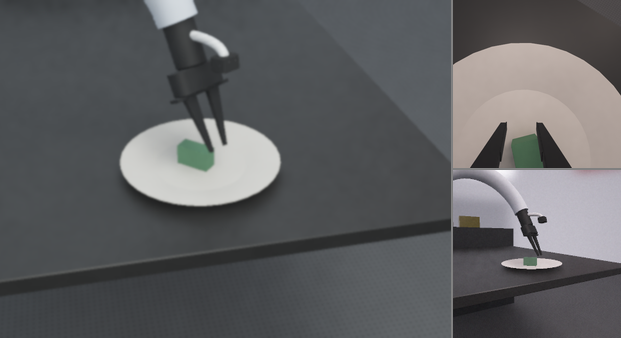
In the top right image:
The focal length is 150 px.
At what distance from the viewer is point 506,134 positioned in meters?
0.174

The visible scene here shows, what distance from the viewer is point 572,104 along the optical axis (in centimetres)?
18.8

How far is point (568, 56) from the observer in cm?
18.9

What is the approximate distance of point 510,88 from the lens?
184mm

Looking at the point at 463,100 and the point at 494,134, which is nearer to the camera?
the point at 494,134

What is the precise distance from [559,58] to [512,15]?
9.1 centimetres

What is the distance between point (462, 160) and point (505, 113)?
0.069m

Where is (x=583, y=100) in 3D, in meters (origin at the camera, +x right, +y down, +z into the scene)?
(0.056, 0.020, 0.187)

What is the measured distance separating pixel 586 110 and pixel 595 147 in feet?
0.143

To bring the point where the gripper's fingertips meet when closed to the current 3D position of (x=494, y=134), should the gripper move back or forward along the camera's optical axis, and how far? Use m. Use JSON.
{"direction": "back", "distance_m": 0.022}

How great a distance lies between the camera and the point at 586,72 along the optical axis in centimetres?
18.9

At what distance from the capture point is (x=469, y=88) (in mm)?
172

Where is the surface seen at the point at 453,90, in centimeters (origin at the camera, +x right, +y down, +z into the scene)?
(-9.7, 0.8, 16.8)

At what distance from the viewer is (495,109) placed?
178mm

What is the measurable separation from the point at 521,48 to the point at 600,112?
4.82 inches

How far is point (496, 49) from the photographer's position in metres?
0.180

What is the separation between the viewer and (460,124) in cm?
16.8

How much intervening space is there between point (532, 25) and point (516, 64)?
0.066 metres

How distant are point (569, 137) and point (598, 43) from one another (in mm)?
132

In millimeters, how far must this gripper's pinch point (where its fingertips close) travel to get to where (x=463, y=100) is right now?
82

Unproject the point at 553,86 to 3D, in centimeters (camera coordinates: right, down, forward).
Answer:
(2.0, 0.4, 18.8)
